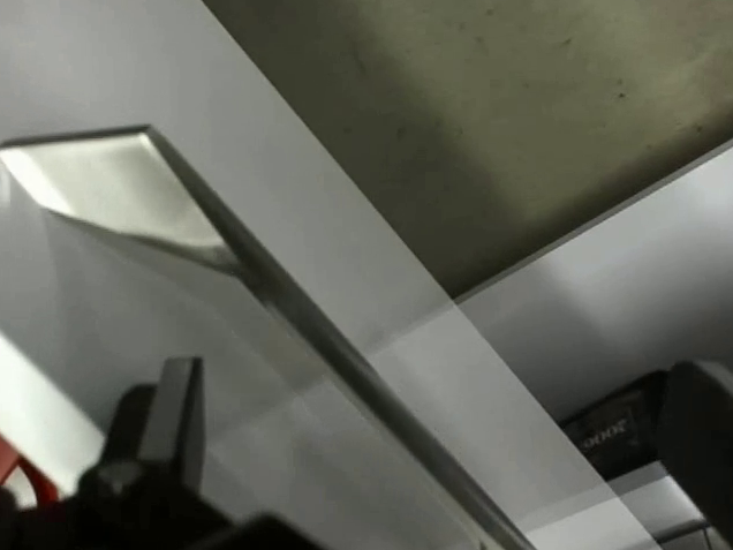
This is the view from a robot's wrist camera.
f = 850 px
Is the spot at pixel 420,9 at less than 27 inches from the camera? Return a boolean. False
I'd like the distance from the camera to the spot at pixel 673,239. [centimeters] 118.4 centimeters.
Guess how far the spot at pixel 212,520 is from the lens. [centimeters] 10.4 centimeters.
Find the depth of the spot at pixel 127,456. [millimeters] 125 millimeters.
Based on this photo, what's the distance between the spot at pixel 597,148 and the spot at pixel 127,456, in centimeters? 119.2 centimeters.
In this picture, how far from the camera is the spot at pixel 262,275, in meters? 0.170 meters.
